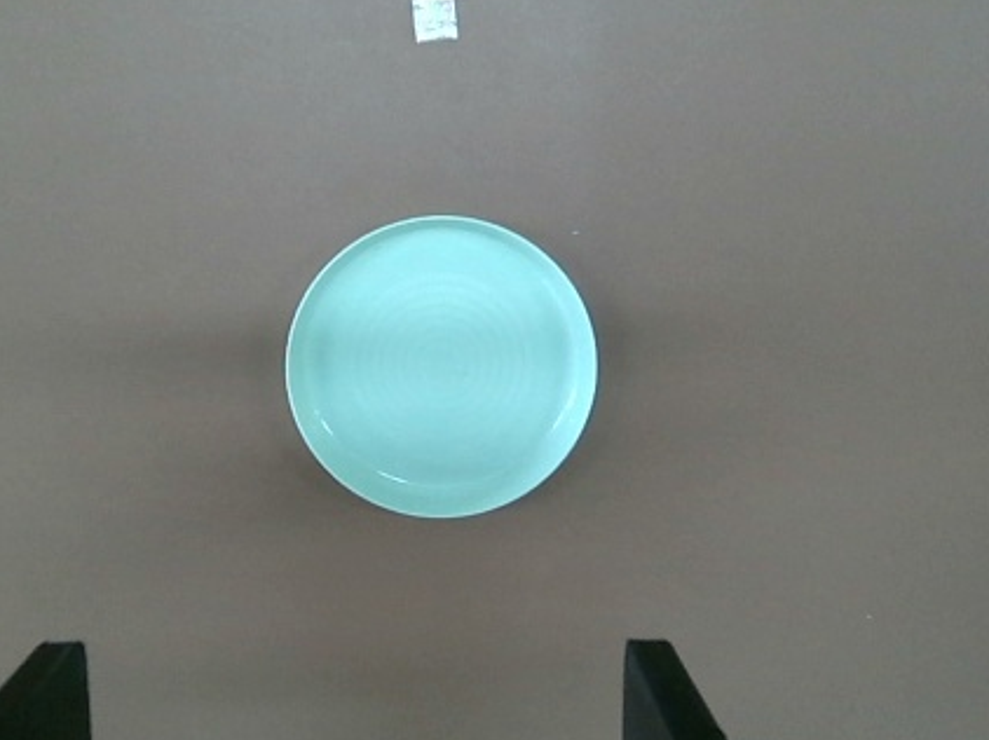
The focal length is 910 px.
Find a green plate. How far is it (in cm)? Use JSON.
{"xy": [441, 343], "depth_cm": 55.0}
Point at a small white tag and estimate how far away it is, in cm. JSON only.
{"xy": [437, 22], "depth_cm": 51.6}
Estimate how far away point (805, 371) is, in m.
0.555
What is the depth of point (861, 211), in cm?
53.7
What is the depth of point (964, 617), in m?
0.586
